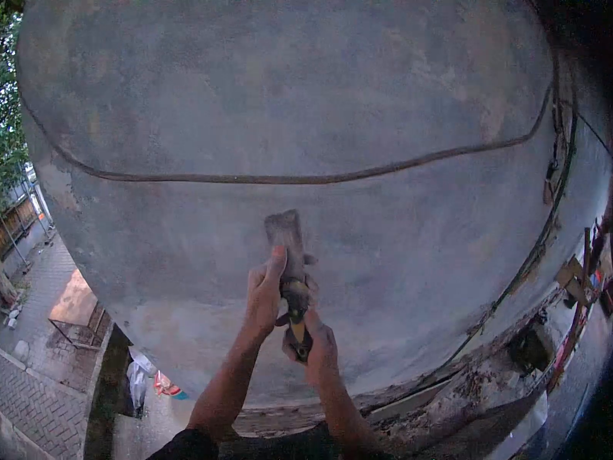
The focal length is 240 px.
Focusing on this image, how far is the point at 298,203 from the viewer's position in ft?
1.002

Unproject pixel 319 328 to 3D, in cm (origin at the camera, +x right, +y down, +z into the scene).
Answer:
(1.8, 11.8, 26.7)

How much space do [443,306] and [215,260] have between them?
64.3 cm

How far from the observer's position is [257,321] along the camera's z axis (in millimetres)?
272

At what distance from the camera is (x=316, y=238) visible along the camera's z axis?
35.1 cm

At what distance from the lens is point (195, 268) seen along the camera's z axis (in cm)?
33.3

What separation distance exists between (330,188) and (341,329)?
0.347m

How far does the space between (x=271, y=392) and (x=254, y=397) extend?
0.316ft

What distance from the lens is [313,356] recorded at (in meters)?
0.268

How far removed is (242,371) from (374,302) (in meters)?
0.311

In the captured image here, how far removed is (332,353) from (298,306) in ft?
0.254

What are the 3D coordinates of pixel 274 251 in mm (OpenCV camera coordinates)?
(-40, 27, 293)

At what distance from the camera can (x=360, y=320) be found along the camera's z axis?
0.507m

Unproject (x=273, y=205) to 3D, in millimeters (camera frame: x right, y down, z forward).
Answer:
(-42, -31, 298)

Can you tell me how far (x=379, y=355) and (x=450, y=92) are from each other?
787 millimetres

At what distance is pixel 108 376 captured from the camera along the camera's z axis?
4.560 feet

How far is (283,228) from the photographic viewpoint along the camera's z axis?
289mm

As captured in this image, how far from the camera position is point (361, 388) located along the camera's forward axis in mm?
939
